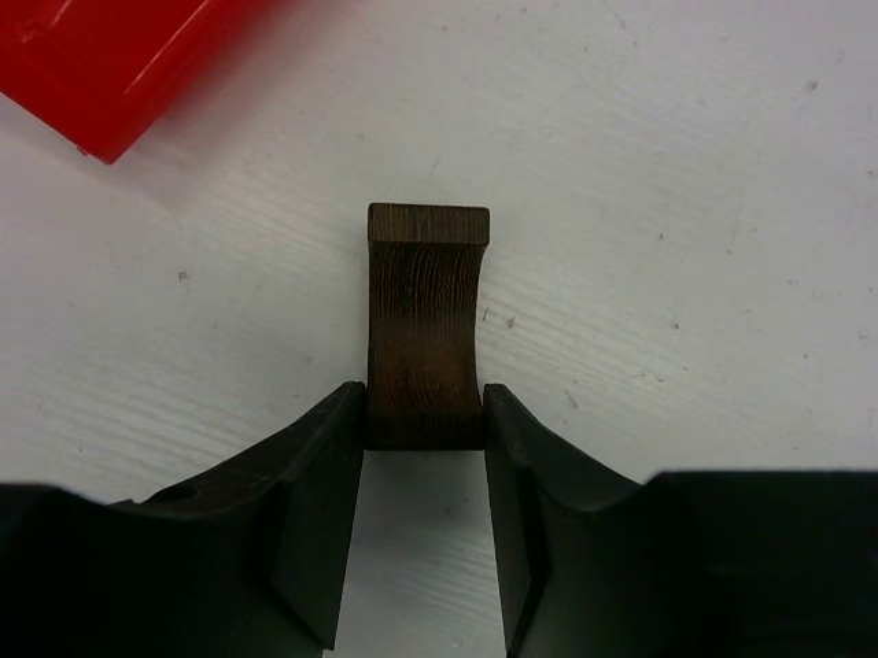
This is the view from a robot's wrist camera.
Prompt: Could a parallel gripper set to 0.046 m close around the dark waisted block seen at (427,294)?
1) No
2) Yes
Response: 2

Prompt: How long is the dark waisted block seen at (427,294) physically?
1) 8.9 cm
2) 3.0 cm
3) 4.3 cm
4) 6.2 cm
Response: 4

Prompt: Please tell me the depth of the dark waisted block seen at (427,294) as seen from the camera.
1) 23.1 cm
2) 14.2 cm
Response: 2

